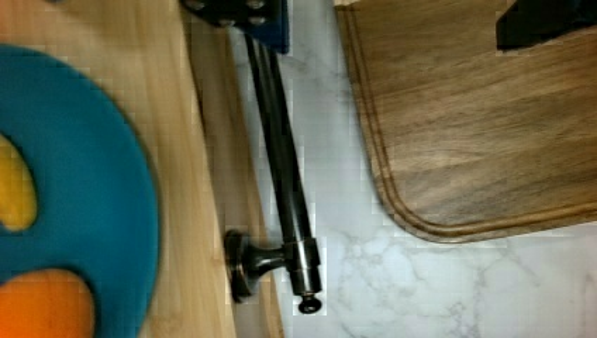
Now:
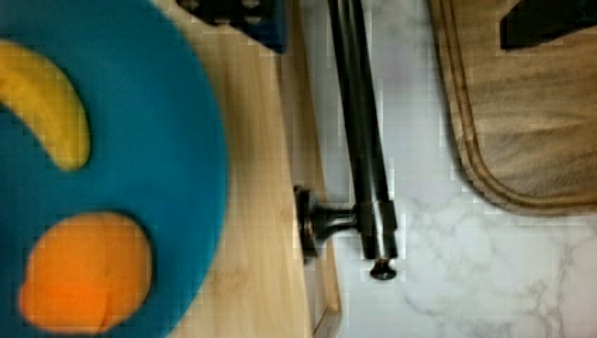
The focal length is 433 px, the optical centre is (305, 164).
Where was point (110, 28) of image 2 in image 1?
[51, 103]
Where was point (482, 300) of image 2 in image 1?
[409, 322]
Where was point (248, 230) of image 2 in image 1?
[182, 276]
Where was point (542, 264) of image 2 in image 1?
[459, 285]
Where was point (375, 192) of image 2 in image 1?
[299, 231]
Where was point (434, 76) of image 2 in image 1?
[355, 123]
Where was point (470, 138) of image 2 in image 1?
[387, 176]
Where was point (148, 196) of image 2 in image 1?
[89, 251]
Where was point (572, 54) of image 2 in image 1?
[467, 100]
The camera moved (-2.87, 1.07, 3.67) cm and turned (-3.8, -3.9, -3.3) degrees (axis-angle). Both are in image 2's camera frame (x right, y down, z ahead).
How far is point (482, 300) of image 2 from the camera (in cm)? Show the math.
Same point in image 1: (409, 322)
Lens distortion: small
Corrected for the turn = (409, 322) rotated by (3.8, 3.9, 3.3) degrees = (430, 299)
Disparity in x = 430 - 482 = -52 px
Pixels from centre = 430 - 305 = 125 px
Depth = (focal length * move right - pixels from centre * move ahead) / disparity = (433 * (-2.87) - 125 * 3.67) / (-52) = (-1242.71 - 458.75) / (-52) = -1701.46 / (-52) = 32.7 cm
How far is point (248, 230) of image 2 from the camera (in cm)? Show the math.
Same point in image 1: (182, 276)
Lens distortion: small
Corrected for the turn = (182, 276) rotated by (3.8, 3.9, 3.3) degrees = (210, 238)
Disparity in x = 210 - 248 = -38 px
Pixels from centre = 210 - 305 = -95 px
Depth = (focal length * move right - pixels from centre * move ahead) / disparity = (433 * (-2.87) - (-95) * 3.67) / (-38) = (-1242.71 - (-348.65)) / (-38) = -894.06 / (-38) = 23.5 cm
